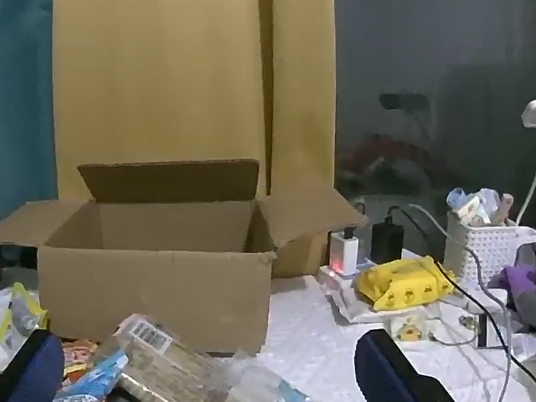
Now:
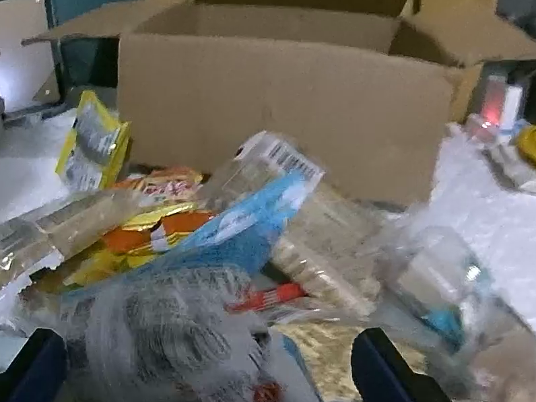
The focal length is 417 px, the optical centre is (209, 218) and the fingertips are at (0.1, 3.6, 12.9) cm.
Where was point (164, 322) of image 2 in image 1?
out of view
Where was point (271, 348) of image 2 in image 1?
out of view
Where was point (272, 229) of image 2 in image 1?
[111, 377]
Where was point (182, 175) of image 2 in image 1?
[83, 346]
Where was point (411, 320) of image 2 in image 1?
out of view
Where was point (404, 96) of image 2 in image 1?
[231, 279]
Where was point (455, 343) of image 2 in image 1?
out of view
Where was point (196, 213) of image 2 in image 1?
[84, 370]
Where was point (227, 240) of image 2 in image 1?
[87, 384]
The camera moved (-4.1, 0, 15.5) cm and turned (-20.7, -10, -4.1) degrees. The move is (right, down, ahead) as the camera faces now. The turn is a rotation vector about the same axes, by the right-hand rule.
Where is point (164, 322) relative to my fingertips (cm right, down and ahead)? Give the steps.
In image 1: out of view, so can't triangulate
Depth by eye ~ 10.5 cm
Right of the camera = (x - centre x) * depth / focal length = (164 - 209) * 10.5 / 417 = -1.1 cm
Down from the camera = (y - centre y) * depth / focal length = (322 - 218) * 10.5 / 417 = 2.6 cm
Offset = (right, down, depth) - fingertips = (-1.1, 2.6, 10.5) - (0.1, 3.6, 12.9) = (-1.2, -1.0, -2.4) cm
Between the fingers? maybe
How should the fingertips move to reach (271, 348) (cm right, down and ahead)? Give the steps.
In image 1: out of view, so can't triangulate
Depth by eye ~ 11.0 cm
Right of the camera ~ 1.7 cm
Down from the camera ~ 3.6 cm
Offset = (right, down, depth) - fingertips = (1.7, 3.6, 11.0) - (0.1, 3.6, 12.9) = (1.6, 0.0, -1.9) cm
Between the fingers? yes
